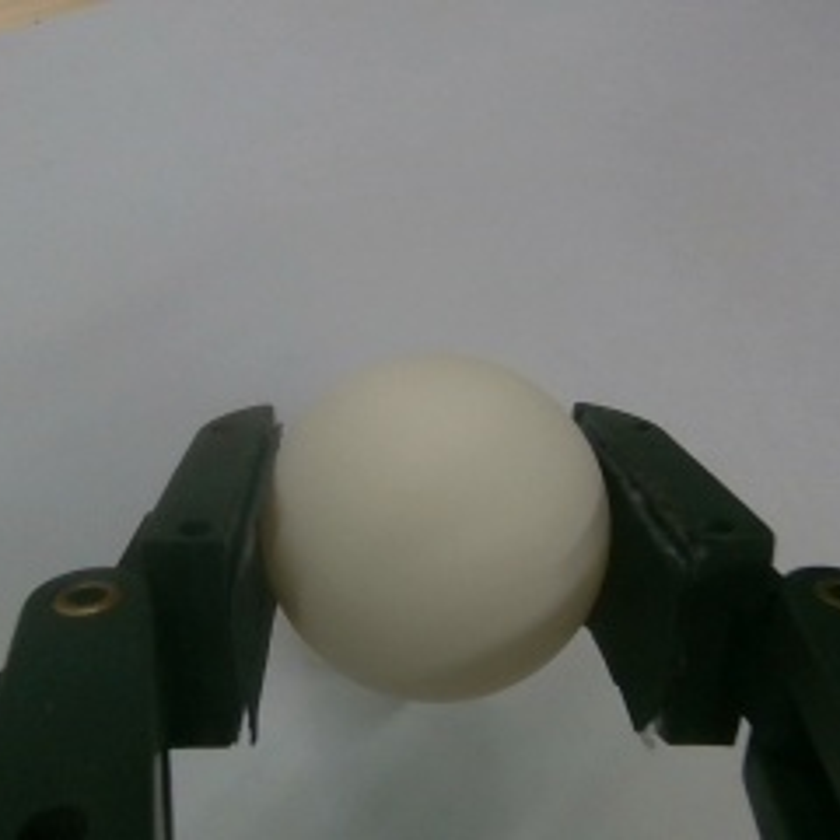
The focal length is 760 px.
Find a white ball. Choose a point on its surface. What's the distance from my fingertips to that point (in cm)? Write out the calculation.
Where the fingertips would meet: at (415, 470), depth ≈ 11.4 cm
White ball: at (435, 537), depth ≈ 6.9 cm
Forward = object depth − fingertip depth = 6.9 − 11.4 = -4.5 cm
Right of the fingertips ≈ -0.2 cm
Down from the fingertips ≈ 0.3 cm
Distance = √(forward² + right² + down²) = √((-4.5)² + (-0.2)² + 0.3²) = 4.5 cm
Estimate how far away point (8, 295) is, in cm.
23.0
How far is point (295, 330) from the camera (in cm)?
23.6
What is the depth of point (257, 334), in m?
0.233
